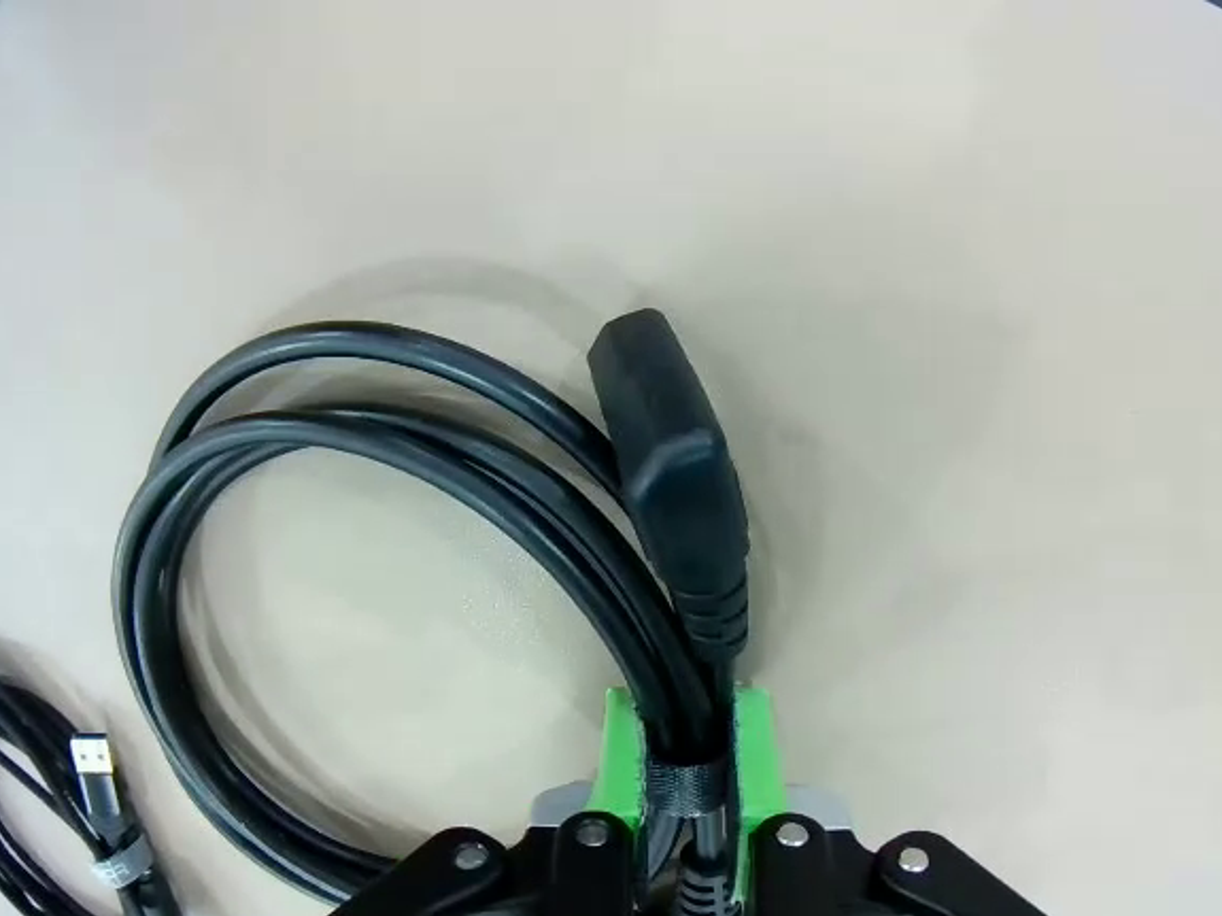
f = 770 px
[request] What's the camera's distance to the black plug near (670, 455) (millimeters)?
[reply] 104
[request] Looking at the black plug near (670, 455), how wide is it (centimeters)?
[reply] 1.6
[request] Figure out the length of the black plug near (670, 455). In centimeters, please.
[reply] 6.0
